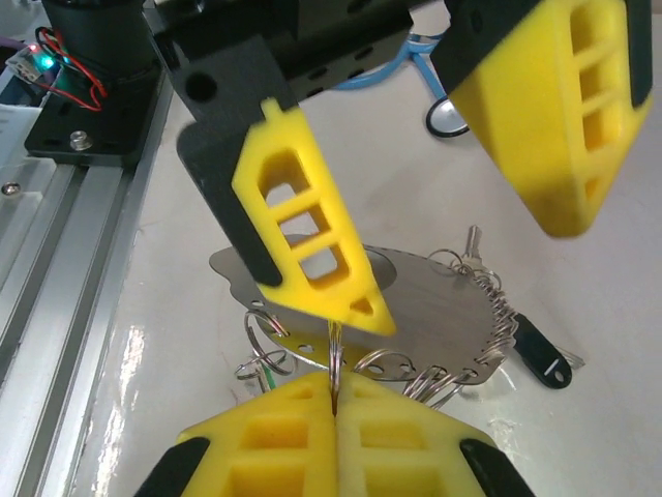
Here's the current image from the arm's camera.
The distance from the camera to the dark tag near [541, 352] is 22.1 cm.
The distance from the camera to the point at [404, 122] is 34.0 cm.
The distance from the camera to the point at [189, 185] is 27.0 cm.
The distance from the camera to the point at [72, 117] is 27.5 cm.
The distance from the camera to the point at [90, 123] is 27.3 cm.
The distance from the camera to the point at [660, 247] is 29.6 cm.
